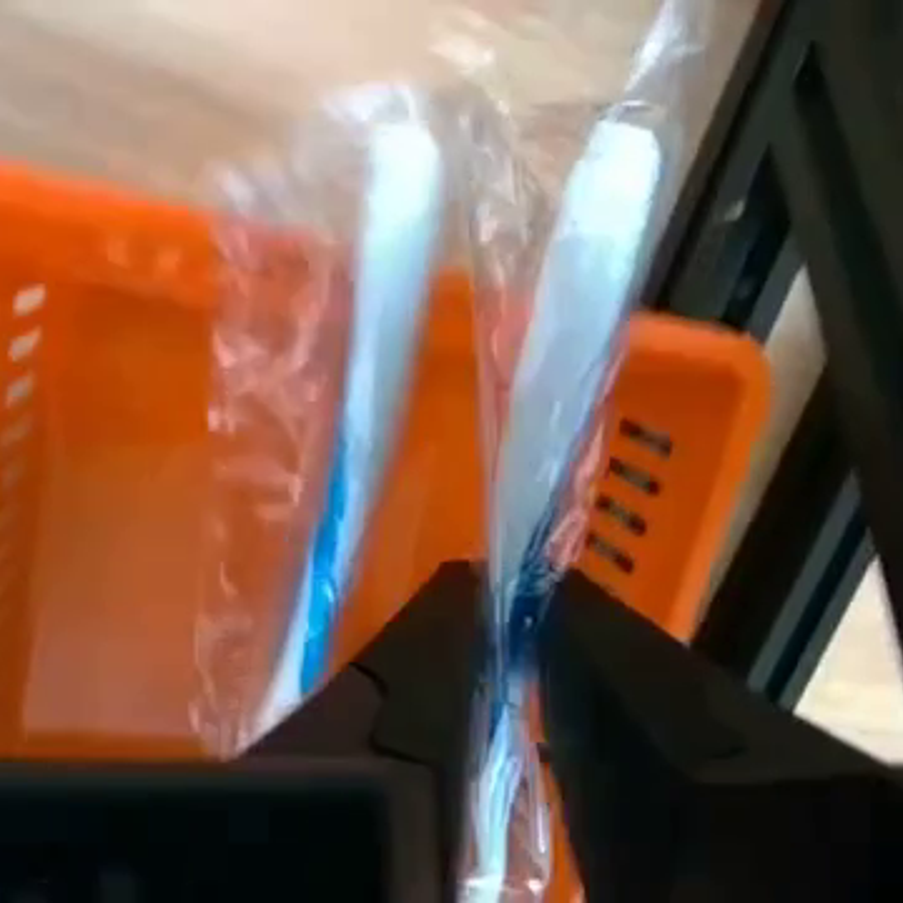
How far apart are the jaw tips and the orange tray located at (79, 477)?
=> Looks like 8.5 cm.
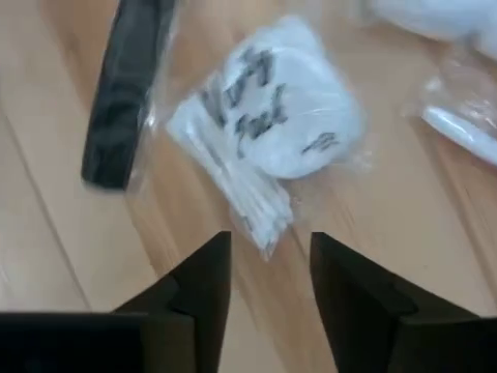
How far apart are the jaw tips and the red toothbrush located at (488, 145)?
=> Looks like 12.4 cm.
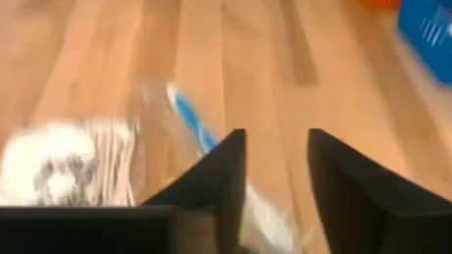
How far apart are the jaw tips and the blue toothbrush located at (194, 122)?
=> Looks like 15.5 cm.
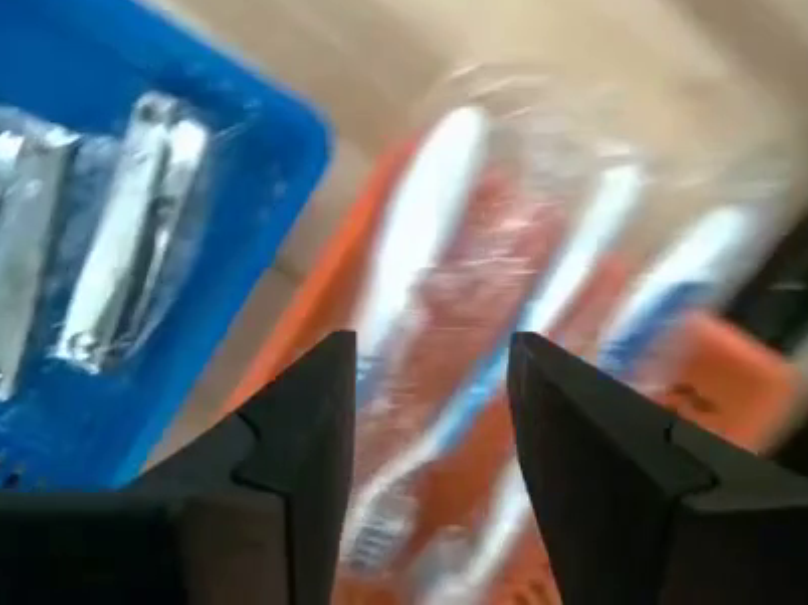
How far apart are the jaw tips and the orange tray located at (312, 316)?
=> Looks like 4.0 cm.
